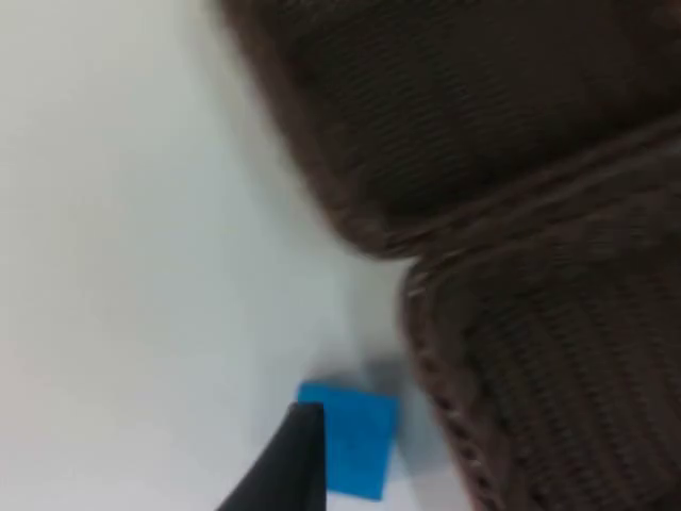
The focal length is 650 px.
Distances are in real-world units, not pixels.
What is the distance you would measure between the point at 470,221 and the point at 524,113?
0.10m

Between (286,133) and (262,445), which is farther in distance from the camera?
(262,445)

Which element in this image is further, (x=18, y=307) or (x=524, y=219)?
(x=18, y=307)

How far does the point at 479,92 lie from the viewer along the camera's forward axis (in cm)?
38.0

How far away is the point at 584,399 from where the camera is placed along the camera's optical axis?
1.157ft

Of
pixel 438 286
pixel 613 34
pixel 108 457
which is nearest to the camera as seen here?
pixel 438 286

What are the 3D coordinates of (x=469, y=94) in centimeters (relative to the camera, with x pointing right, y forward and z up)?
(7.2, 37.9, 10.0)

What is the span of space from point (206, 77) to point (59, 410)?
209mm

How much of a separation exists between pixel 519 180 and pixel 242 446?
201 mm

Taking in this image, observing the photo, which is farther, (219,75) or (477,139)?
(219,75)

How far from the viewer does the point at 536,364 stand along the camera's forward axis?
355mm

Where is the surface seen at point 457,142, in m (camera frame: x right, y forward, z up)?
(0.064, 0.372, 0.071)

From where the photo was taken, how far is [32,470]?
1.146 ft

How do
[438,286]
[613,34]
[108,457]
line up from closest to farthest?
[438,286]
[108,457]
[613,34]

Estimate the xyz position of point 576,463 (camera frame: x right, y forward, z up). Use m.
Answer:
(0.122, 0.346, -0.103)

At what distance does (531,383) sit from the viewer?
0.35m

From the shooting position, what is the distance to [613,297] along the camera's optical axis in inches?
14.32

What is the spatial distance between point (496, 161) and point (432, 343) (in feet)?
0.41

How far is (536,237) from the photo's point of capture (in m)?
0.32

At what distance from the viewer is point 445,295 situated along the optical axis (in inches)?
12.74

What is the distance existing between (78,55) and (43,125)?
1.89 inches

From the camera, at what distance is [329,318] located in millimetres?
369

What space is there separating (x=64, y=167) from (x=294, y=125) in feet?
0.50
